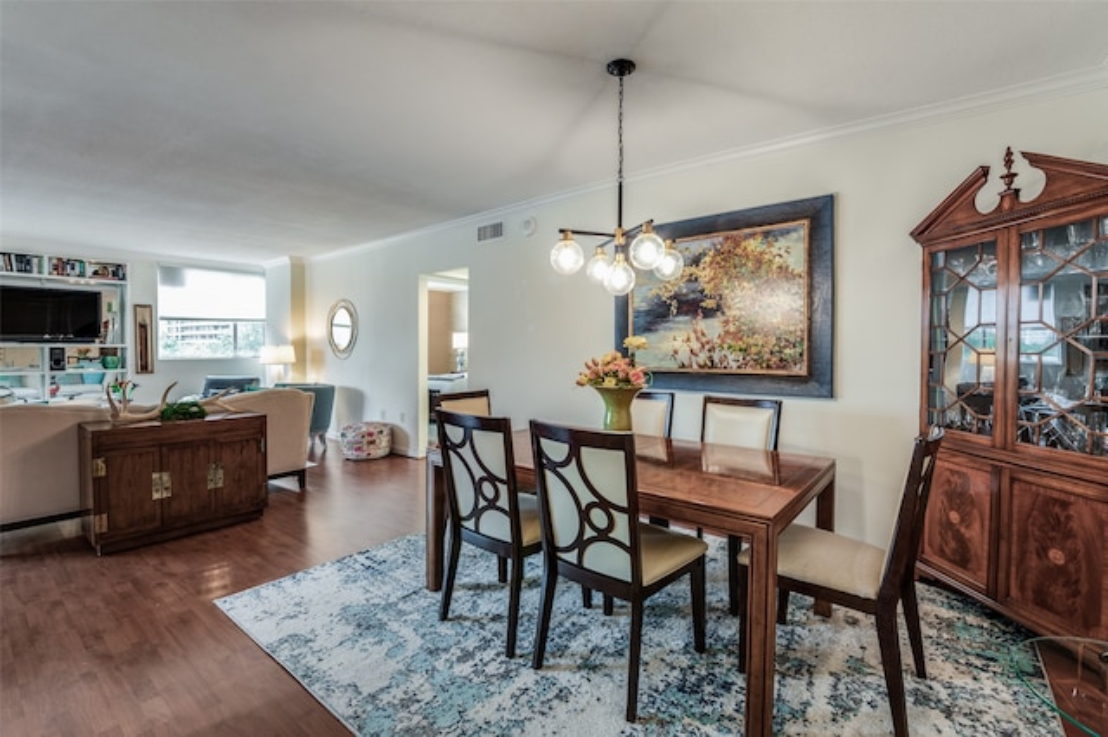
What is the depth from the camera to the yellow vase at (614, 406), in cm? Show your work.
Edge pixels: (594, 389), (641, 390)
Physical size across the line of sight ≈ 22.0 cm
Size in pixels = sqrt((641 - 594)^2 + (390 - 389)^2) = 47 px
Focal length ≈ 530 px
Distance = focal length * physical size / size in pixels = 530 * 22.0 / 47 = 248.1 cm
